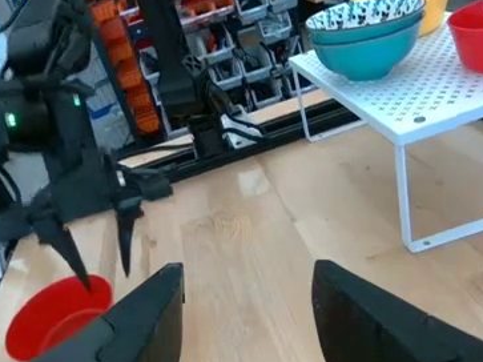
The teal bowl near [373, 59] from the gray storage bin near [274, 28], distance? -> 1.971 metres
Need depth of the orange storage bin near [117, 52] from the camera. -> 2.743 metres
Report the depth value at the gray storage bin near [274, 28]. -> 2.237 metres
